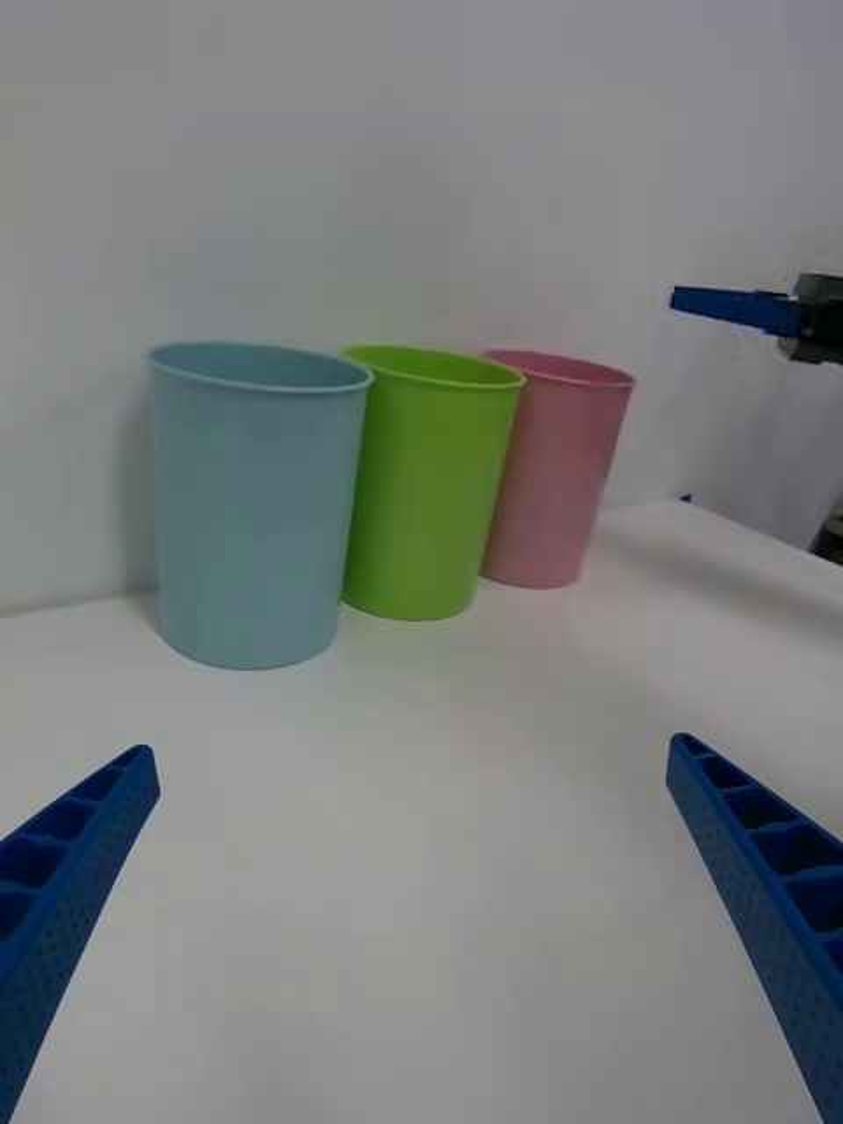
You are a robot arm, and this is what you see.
If I push the pink bin at (566, 431) from its left side, will it move toward the centre or away from the centre of the photo?
Options: toward the centre | away from the centre

away from the centre

For the pink bin at (566, 431) to be kept by the crop, which half of the frame should be trimmed off, right or left?
Options: right | left

left

